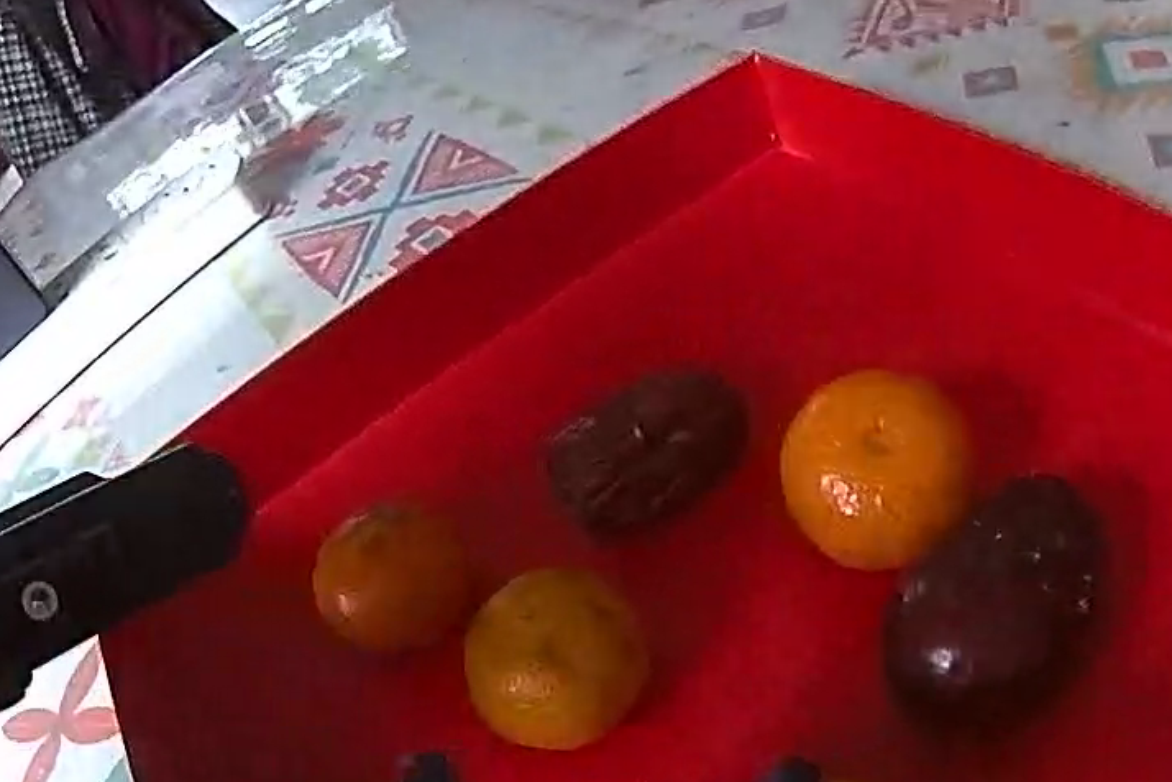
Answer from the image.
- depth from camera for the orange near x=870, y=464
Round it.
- It's 7 inches away.
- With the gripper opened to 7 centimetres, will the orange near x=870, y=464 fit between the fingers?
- Yes
